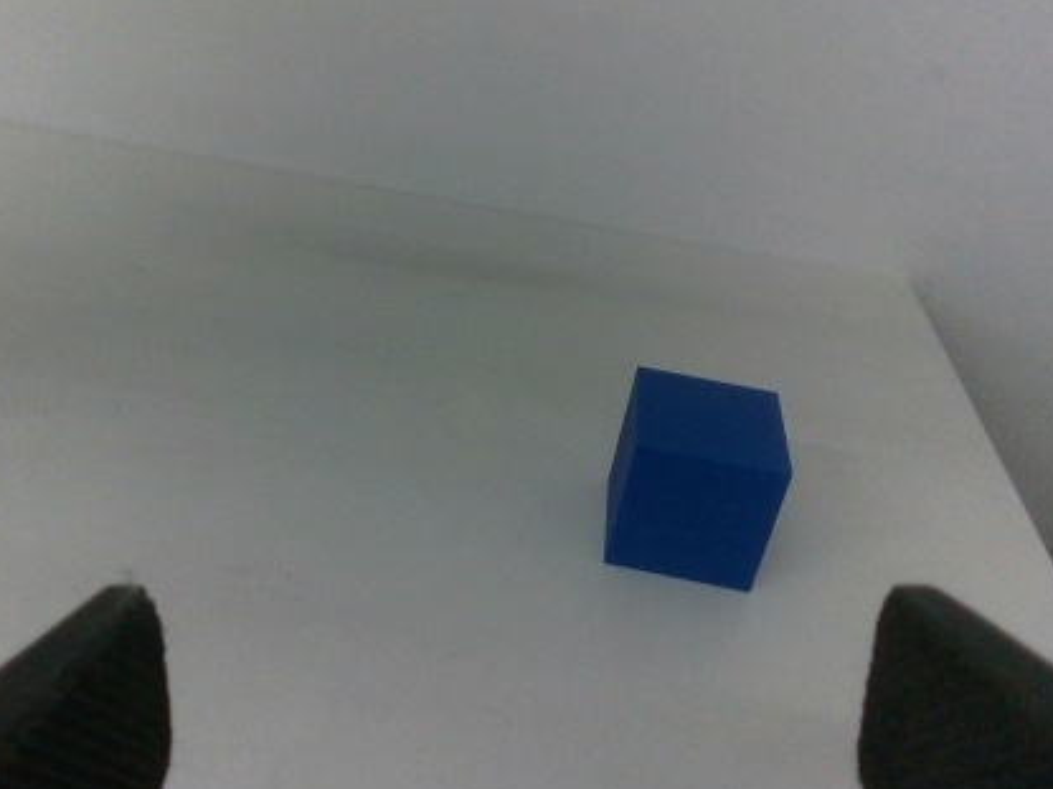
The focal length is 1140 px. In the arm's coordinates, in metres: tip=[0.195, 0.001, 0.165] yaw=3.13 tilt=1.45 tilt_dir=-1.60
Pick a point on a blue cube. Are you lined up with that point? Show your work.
Blue cube: at (696, 475)
Going straight down, the gripper lands: below the picture
Gap right in the picture: about 0.083 m
Gap up in the picture: about 0.215 m
Picture right, in the arm's axes = (cos(yaw), sin(yaw)) = (cos(3.13), sin(3.13)) = (-1.000, 0.012)
Picture up, in the arm's axes = (-sin(yaw), cos(yaw)) = (-0.012, -1.000)
Move = gap right * picture right + gap up * picture up = 0.083 * (-1.000, 0.012) + 0.215 * (-0.012, -1.000) = (-0.086, -0.214) m
New position = tip + move = (0.195, 0.001) + (-0.086, -0.214) = (0.109, -0.213) m
Distance to move = sqrt((-0.086)^2 + (-0.214)^2) = 0.231 m
Lined up (within 0.02 m)? 0.231 >= 0.02, so no
